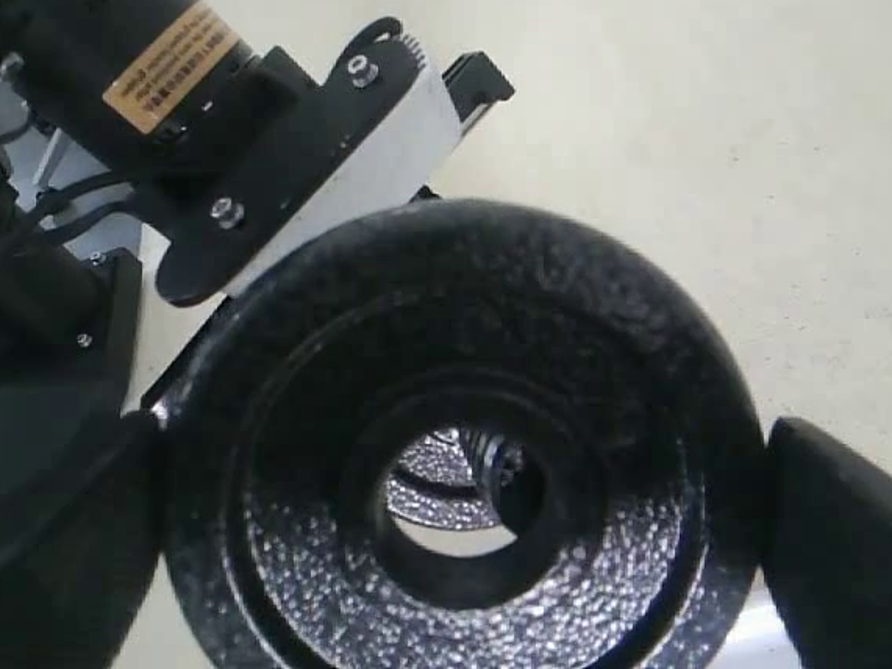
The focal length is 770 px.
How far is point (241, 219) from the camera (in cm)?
15.1
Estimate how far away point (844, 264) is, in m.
0.44
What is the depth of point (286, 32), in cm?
74.7
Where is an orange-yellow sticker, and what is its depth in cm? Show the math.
Location: (175, 63)
Edges: (124, 116), (221, 19)
Span in pixels = √((221 - 124)² + (116 - 19)²) = 137 px
Actual span ≈ 3.5 cm
Distance = focal length · actual span / span in pixels = 770 · 3.5 / 137 = 19.7 cm
